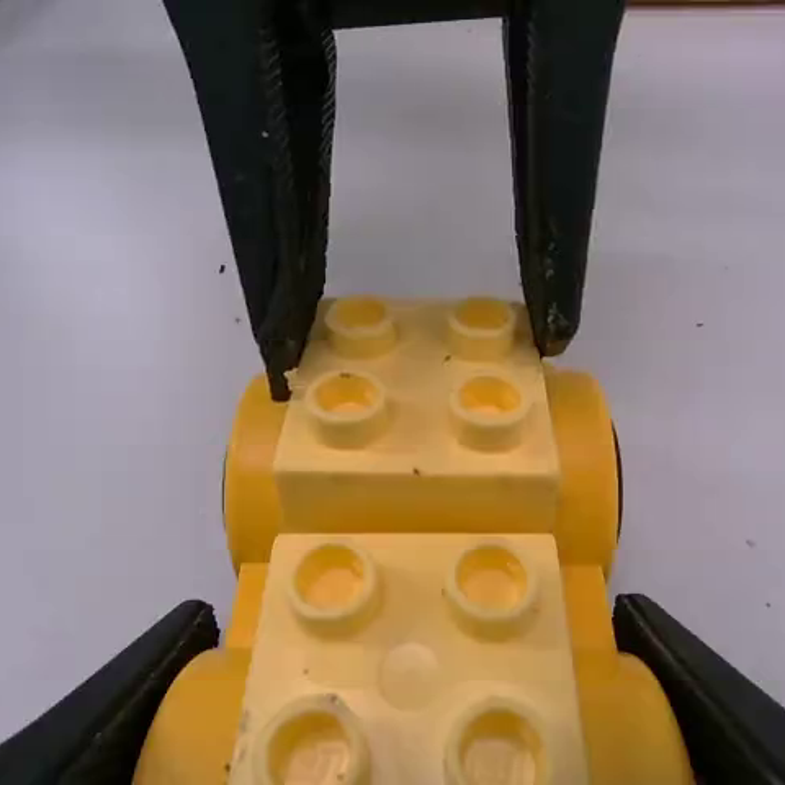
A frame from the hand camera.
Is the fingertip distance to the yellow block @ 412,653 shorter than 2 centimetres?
no
